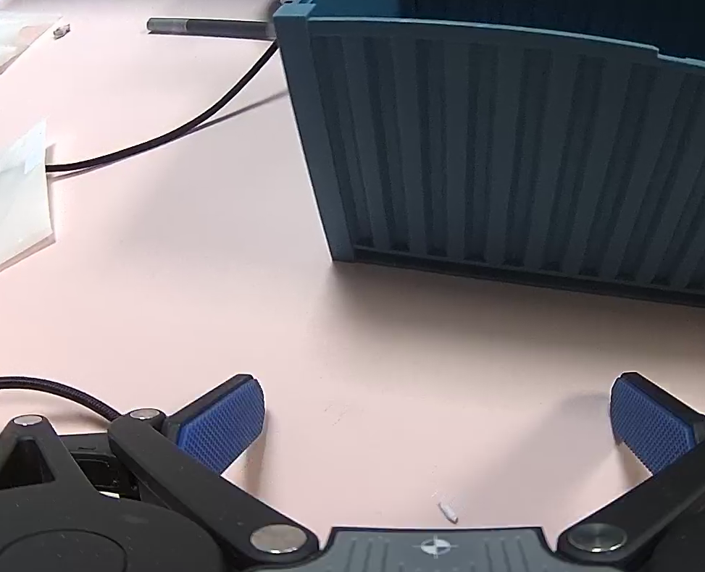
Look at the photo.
Q: What distance separates point (345,480) from the camera? (in cm)
A: In this image, the depth of point (345,480) is roughly 14.6 cm.
Q: Tell me if point (93,48) is farther away than point (255,302). Reply YES or NO.
A: YES.
Q: depth of point (503,502)
(in cm)
A: Relative to the camera, point (503,502) sits at a depth of 13.5 cm.
Q: What's the additional depth of point (70,129) compared with point (80,279)? (in cm)
A: Depth-wise, point (70,129) exceeds point (80,279) by 6.9 cm.
Q: Say the depth of point (94,236). (in cm)
A: The z-distance from the camera to point (94,236) is 21.9 cm.
